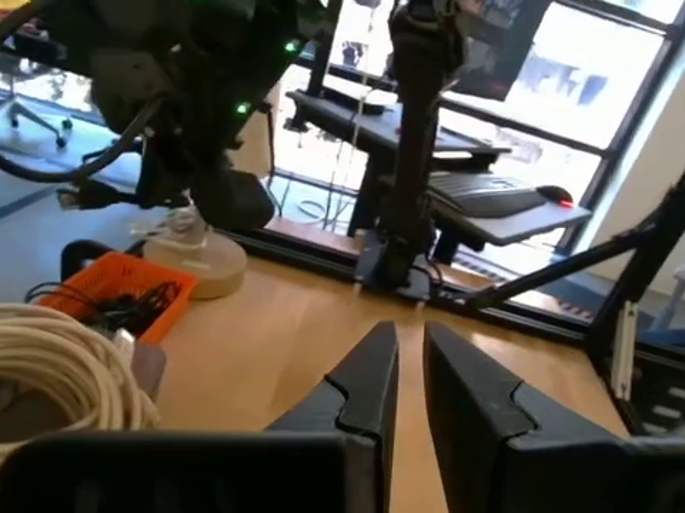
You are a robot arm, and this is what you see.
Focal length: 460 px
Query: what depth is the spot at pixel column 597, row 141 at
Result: 333.2 cm
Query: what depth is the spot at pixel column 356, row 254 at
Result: 83.0 cm
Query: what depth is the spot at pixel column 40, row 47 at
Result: 180.0 cm
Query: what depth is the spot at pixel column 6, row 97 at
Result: 325.2 cm
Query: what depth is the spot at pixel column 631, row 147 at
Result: 314.7 cm
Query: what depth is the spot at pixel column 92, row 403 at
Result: 34.8 cm
